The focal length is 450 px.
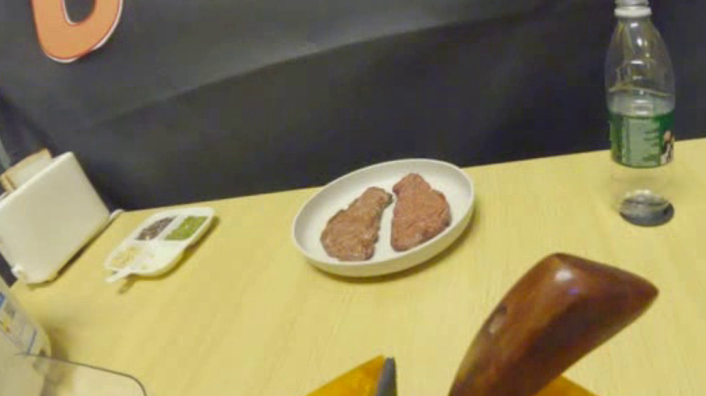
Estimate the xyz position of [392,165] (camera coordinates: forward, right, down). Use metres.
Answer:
(0.542, 0.049, -0.046)

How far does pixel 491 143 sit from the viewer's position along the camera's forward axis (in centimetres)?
60.7

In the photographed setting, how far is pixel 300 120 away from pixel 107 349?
460 mm

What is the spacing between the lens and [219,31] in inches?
24.60

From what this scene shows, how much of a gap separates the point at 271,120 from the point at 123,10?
0.39m

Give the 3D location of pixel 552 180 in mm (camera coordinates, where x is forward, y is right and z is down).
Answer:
(439, 217, -22)

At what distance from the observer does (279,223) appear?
1.809ft

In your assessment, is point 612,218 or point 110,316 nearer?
point 612,218

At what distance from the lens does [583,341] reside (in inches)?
3.16

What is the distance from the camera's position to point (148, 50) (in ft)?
2.18

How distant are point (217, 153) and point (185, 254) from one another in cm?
24.7

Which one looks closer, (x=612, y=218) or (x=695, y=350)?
(x=695, y=350)

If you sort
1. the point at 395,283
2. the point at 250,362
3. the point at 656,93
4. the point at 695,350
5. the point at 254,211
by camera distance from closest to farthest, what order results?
the point at 695,350, the point at 656,93, the point at 250,362, the point at 395,283, the point at 254,211

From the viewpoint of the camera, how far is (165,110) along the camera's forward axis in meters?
0.71

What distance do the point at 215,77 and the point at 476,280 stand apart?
0.55 meters

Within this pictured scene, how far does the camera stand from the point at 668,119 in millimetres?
277

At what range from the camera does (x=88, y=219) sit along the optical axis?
27.09 inches

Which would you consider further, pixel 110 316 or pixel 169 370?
pixel 110 316

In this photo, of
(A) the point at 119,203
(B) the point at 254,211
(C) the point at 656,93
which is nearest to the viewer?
(C) the point at 656,93

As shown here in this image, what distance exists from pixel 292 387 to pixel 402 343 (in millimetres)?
93

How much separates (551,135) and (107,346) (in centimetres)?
66.3

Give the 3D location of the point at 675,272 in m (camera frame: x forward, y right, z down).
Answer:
(0.260, 0.242, 0.068)

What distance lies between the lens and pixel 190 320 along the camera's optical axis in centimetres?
41.5
